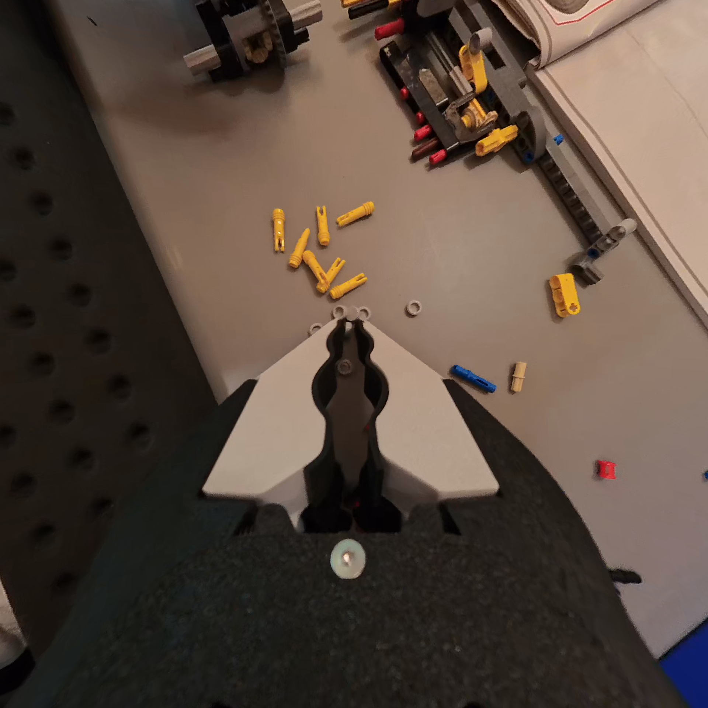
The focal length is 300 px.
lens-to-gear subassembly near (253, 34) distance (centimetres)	14.2
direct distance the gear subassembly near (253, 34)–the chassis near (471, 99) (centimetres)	11.4
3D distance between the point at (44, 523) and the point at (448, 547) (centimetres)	15.9
